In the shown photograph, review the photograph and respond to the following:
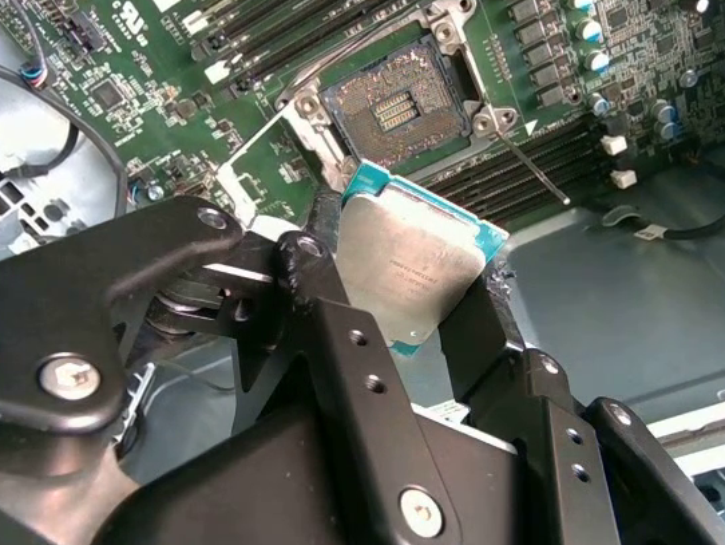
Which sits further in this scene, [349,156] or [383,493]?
[349,156]

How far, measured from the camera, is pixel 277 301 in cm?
10.9

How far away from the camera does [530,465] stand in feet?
0.285

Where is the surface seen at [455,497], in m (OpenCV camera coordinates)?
(0.013, 0.032, 0.074)

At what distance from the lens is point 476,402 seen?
12.2 centimetres

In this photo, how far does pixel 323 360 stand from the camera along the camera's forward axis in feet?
0.270

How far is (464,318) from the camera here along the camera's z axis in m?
0.143

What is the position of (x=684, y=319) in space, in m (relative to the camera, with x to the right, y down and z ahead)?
(0.127, 0.019, 0.206)

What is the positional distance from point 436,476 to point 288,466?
19mm

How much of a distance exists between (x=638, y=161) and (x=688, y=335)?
0.357ft

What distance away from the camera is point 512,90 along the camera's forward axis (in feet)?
0.831

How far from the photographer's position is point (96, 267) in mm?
80

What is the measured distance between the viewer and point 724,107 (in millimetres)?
255

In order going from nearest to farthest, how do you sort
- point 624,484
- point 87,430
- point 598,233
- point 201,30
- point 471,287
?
point 87,430 < point 624,484 < point 471,287 < point 201,30 < point 598,233

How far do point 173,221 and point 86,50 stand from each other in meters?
0.199

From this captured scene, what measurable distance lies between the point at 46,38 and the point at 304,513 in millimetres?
267

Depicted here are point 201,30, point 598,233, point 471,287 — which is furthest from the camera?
point 598,233

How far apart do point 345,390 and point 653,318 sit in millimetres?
185

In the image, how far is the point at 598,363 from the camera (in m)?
0.213

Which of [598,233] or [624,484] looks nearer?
[624,484]

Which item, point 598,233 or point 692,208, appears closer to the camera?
point 692,208

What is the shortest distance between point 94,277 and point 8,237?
177 millimetres

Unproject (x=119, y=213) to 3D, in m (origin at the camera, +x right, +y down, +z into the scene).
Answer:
(-0.118, -0.028, 0.257)
